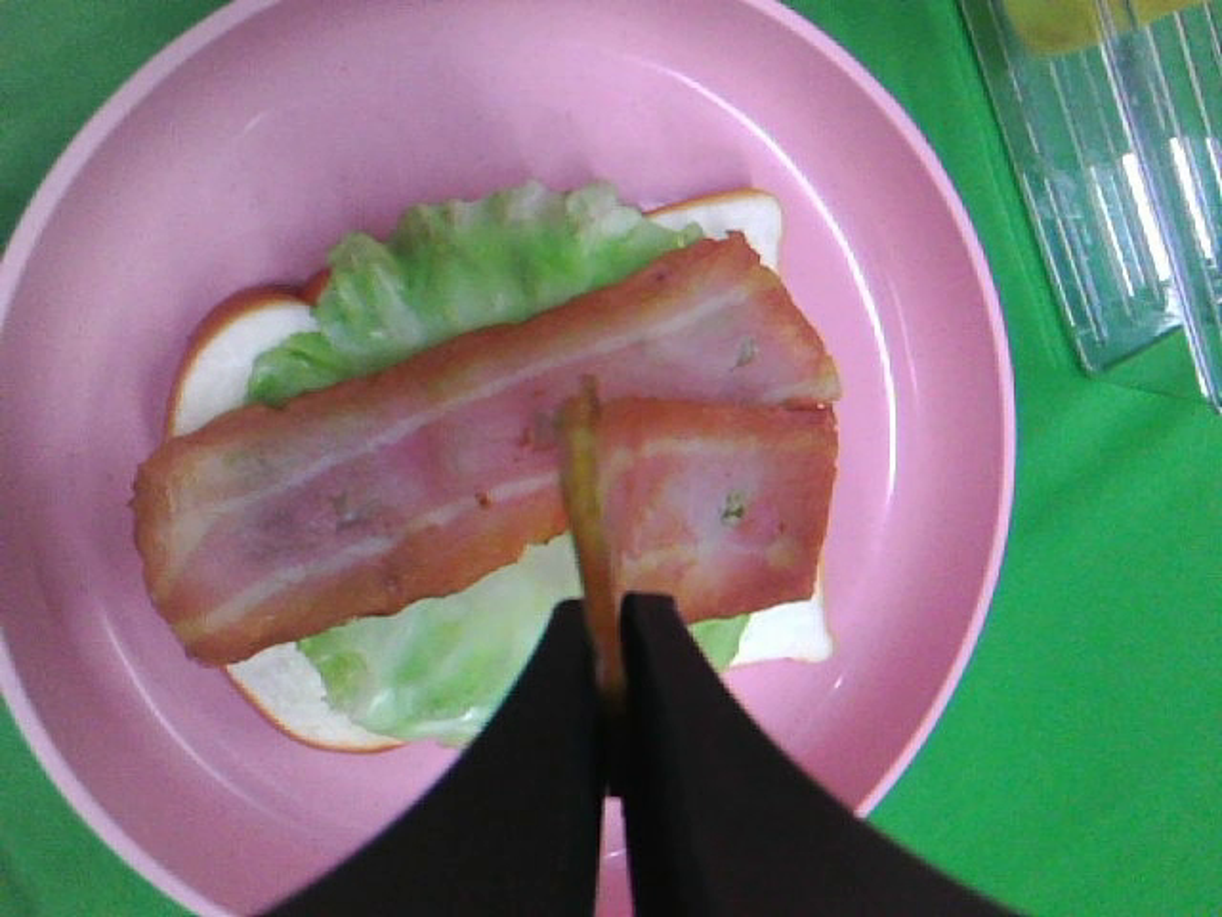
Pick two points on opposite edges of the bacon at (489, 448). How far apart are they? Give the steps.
Real span ≈ 13.5 cm
Edges: (146, 573), (812, 331)
Span in pixels = √((812 − 146)² + (573 − 331)²) = 709 px
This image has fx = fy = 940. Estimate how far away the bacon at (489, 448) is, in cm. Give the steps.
Distance = focal length × real span ÷ span in pixels = 940 × 13.5 ÷ 709 = 17.9 cm
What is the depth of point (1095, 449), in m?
0.266
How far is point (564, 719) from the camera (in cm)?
8.7
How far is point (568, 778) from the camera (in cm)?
7.8
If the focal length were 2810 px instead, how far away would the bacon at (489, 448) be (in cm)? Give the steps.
Distance = focal length × real span ÷ span in pixels = 2810 × 13.5 ÷ 709 = 53.5 cm
